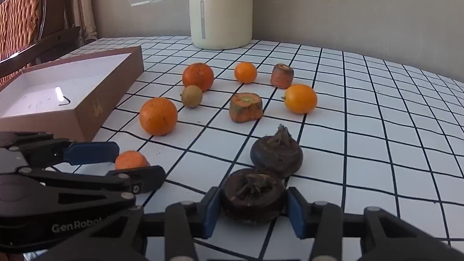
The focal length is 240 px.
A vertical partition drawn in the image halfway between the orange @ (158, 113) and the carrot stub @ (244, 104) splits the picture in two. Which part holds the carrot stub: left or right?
right

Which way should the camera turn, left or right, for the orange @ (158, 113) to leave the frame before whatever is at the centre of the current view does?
right

